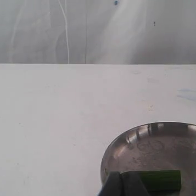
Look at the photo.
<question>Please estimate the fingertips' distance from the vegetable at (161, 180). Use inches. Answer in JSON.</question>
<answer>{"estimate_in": 9.0}</answer>
